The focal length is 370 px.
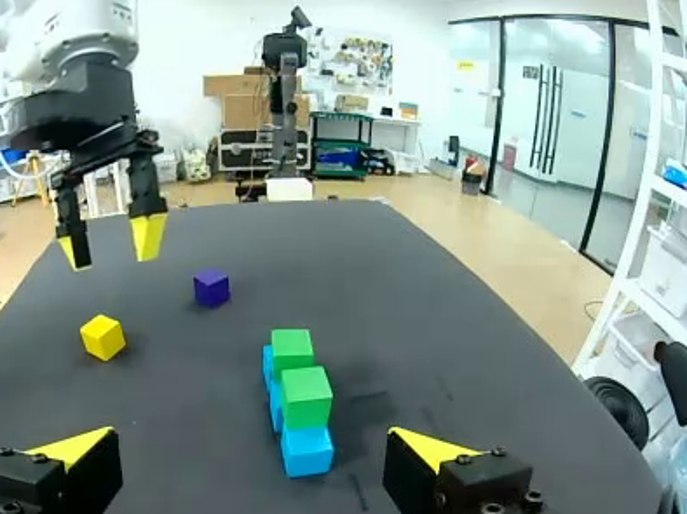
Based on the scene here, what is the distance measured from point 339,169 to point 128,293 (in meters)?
3.940

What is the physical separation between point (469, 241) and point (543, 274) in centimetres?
66.0

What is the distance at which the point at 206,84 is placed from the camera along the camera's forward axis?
354.6cm

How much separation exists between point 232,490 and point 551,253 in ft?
11.255

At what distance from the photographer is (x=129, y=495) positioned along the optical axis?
0.579 ft

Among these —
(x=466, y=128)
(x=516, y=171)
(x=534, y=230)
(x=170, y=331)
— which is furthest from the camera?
(x=466, y=128)

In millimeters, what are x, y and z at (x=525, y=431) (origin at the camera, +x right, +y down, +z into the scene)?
(175, 147, 279)

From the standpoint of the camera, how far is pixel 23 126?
17.7 centimetres

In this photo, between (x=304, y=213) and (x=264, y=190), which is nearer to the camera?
(x=304, y=213)

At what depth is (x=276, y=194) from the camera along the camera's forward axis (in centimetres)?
255.3

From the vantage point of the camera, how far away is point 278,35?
219.4 cm

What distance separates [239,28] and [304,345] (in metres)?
4.424

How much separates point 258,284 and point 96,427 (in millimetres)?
265

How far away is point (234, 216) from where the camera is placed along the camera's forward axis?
2.133 ft

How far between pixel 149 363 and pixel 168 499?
0.483 feet

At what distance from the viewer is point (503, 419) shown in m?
0.292

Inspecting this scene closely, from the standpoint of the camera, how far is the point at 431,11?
4.248 meters

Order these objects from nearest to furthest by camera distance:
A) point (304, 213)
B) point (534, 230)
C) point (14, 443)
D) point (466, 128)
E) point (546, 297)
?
point (14, 443)
point (304, 213)
point (546, 297)
point (534, 230)
point (466, 128)

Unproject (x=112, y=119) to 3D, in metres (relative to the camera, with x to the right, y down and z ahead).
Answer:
(-0.178, -0.120, 0.242)

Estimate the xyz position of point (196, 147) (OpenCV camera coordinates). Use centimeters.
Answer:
(-163.3, -131.7, 389.1)

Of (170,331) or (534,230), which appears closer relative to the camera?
(170,331)

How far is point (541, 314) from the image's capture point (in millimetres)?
2006

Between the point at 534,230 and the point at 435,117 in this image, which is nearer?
the point at 534,230
